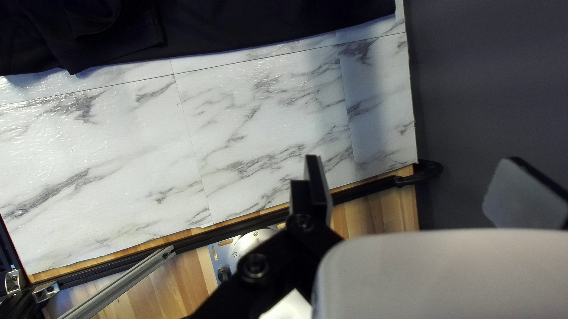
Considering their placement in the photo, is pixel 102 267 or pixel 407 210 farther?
pixel 407 210

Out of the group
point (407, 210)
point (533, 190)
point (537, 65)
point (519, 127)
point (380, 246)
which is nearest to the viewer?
point (380, 246)

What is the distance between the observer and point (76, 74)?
47.9 cm

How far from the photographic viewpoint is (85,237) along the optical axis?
52.4 centimetres

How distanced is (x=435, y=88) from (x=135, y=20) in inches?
22.38

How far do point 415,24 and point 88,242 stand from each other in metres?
0.734

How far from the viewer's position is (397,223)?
71.1 cm

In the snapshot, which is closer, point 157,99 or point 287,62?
point 157,99

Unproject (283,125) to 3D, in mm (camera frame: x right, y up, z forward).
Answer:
(16, 67, 589)

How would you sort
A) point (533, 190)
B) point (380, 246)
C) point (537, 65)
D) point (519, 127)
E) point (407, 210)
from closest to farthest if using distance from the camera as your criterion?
point (380, 246)
point (533, 190)
point (537, 65)
point (519, 127)
point (407, 210)

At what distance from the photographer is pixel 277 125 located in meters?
0.585

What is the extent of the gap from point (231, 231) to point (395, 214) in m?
0.373

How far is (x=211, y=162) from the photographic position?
1.844 ft

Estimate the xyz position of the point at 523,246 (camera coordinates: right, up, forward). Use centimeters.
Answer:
(6.0, -2.1, 7.5)

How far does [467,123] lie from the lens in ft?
1.957

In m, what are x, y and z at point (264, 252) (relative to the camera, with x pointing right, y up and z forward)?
(-0.003, -0.029, 0.101)

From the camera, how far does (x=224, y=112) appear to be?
1.818 ft

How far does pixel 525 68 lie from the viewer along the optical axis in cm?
48.3

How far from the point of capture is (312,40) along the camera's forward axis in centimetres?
57.6

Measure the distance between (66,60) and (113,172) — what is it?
180mm

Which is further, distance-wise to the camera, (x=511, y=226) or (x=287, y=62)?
(x=287, y=62)

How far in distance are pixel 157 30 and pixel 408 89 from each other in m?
0.493

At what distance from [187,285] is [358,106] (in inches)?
18.98
